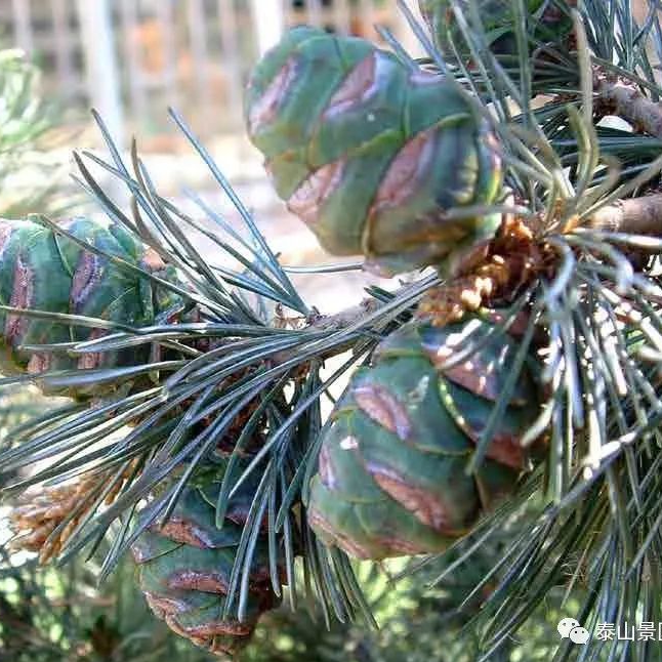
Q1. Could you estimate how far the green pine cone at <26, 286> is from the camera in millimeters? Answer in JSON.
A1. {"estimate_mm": 417}

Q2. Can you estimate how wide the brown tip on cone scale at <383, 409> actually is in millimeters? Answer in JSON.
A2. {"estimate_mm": 7}

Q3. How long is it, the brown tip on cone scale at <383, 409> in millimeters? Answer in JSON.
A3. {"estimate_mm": 15}

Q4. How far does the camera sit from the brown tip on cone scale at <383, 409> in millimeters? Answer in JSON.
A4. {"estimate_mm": 349}

